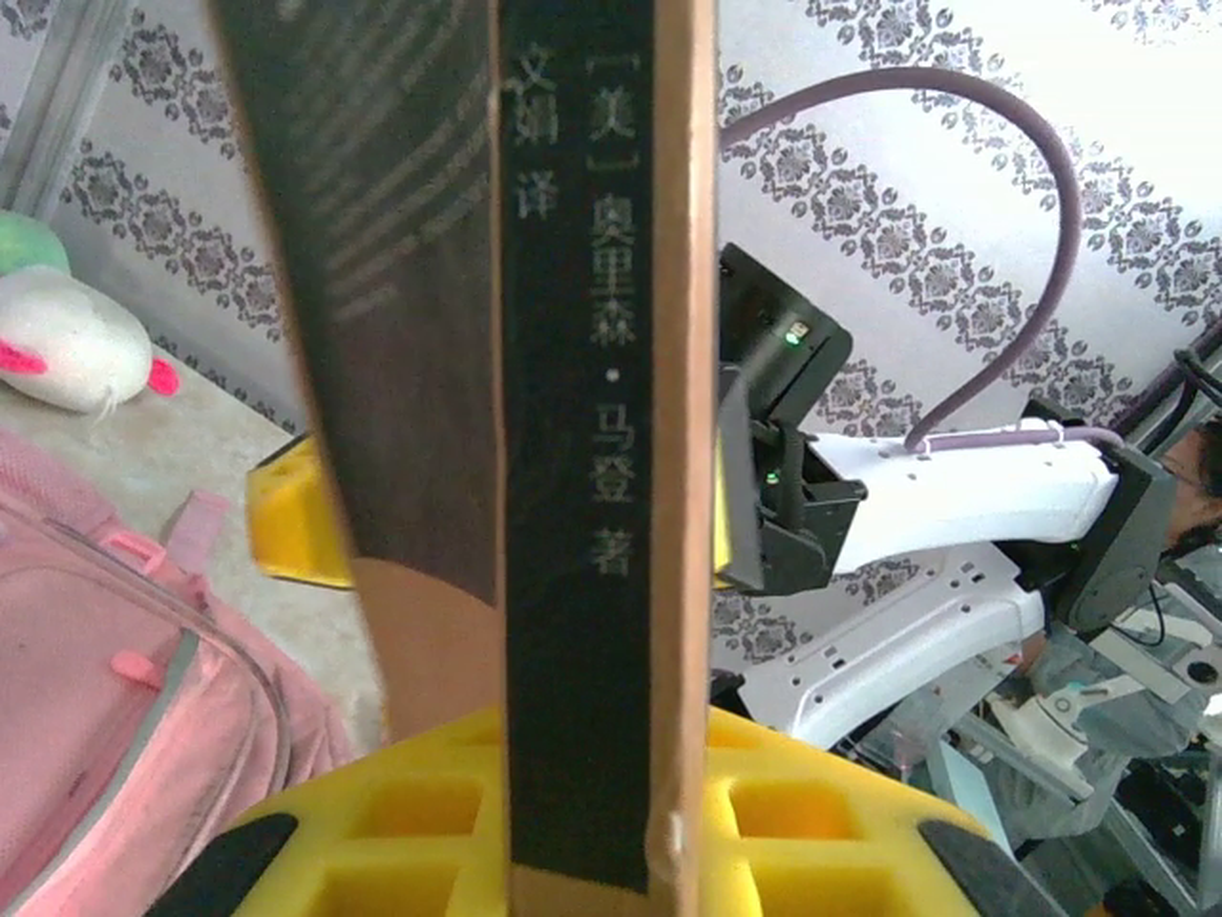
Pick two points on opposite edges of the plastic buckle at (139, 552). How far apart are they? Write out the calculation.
True size ~ 3.6 cm
Edges: (110, 533), (159, 565)
Size in pixels = sqrt((159 - 110)**2 + (565 - 533)**2) = 59 px
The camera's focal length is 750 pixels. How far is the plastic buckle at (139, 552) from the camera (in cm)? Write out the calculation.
Distance = focal length * true size / size in pixels = 750 * 3.6 / 59 = 45.8 cm
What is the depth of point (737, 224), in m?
0.684
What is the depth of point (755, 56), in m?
0.640
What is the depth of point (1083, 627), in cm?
46.8
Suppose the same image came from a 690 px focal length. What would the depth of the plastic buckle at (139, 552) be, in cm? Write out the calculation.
Distance = focal length * true size / size in pixels = 690 * 3.6 / 59 = 42.1 cm
